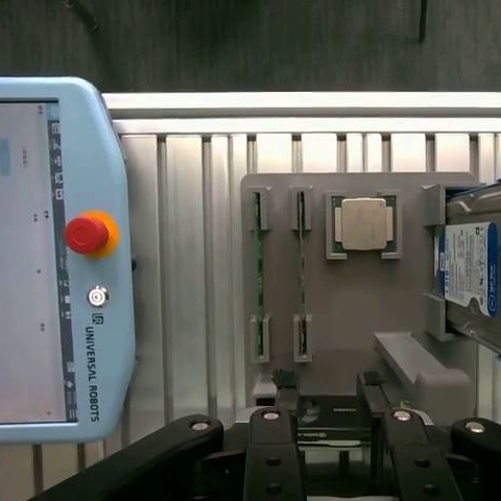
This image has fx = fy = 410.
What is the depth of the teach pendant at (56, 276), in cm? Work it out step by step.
True span ≈ 29.4 cm
Opposite edges: (56, 77), (56, 442)
Span in the image = 442 - 77 = 365 px
Distance = focal length × true span / span in the image = 410 × 29.4 / 365 = 33.0 cm
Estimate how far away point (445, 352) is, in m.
0.369
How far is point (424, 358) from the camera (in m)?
0.295
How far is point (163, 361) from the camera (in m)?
0.369
